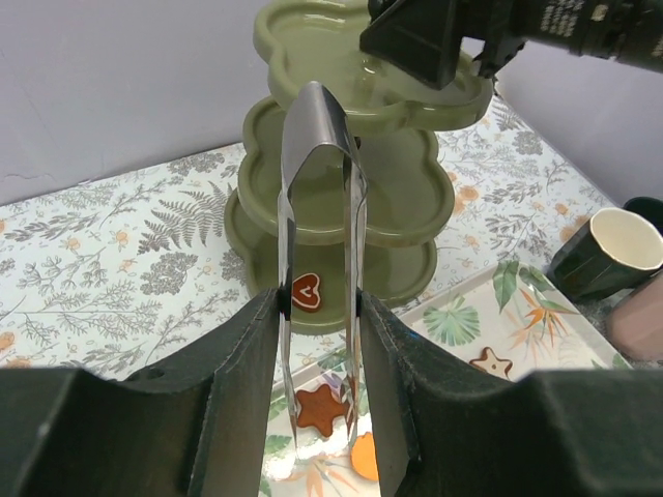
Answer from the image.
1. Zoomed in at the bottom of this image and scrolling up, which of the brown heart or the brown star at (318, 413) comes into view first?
The brown star.
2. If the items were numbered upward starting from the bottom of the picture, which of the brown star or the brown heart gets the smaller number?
The brown star.
